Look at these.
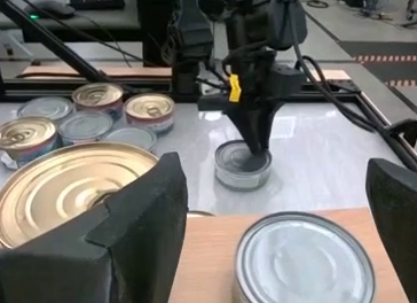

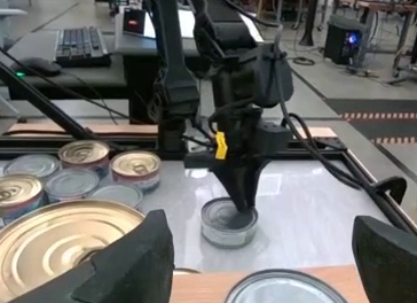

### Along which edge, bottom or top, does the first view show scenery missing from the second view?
Bottom.

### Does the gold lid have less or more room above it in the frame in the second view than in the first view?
More.

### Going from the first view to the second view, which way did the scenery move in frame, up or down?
Down.

